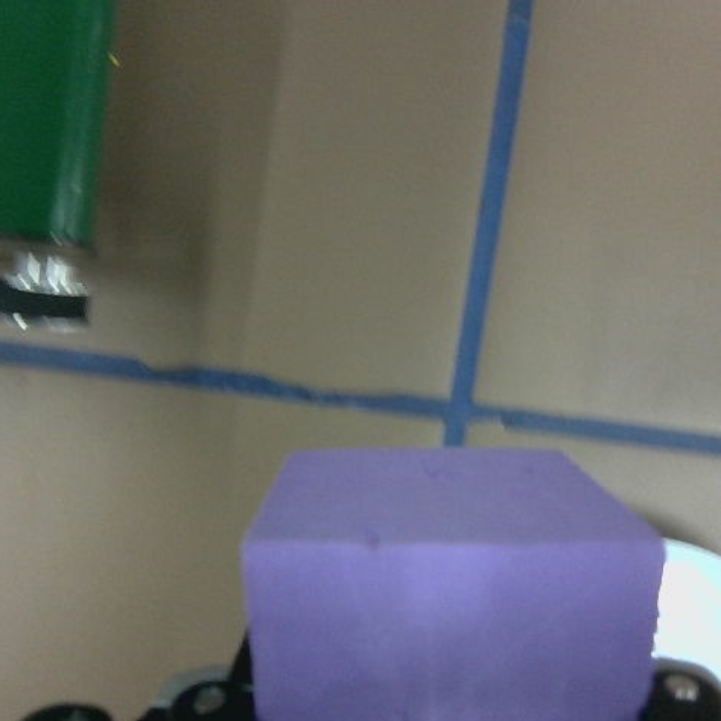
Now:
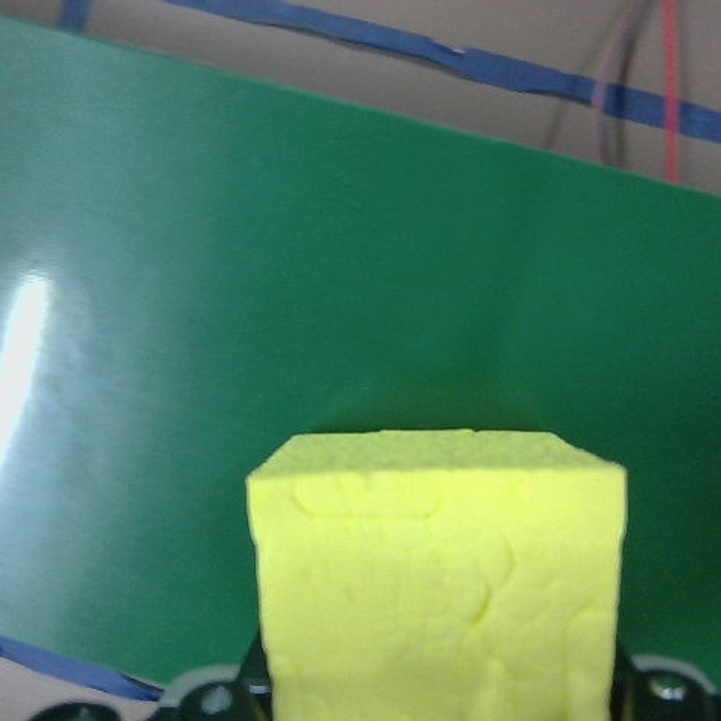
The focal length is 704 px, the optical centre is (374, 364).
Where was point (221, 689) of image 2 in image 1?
on the gripper
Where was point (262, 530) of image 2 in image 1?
moved
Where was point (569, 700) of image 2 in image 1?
moved
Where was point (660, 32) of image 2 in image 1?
out of view
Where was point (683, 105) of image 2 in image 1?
out of view
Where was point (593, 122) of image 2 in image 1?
out of view
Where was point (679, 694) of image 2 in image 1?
on the gripper
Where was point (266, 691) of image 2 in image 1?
on the gripper
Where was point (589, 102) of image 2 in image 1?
out of view
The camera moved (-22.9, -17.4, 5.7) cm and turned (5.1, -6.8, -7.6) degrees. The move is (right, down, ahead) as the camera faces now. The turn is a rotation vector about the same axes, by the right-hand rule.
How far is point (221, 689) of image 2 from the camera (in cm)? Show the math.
Same point in image 1: it moves with the camera, so can't triangulate
Depth: about 11.1 cm
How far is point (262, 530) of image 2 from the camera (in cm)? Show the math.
Same point in image 1: it moved, so can't triangulate
Depth: about 11.8 cm
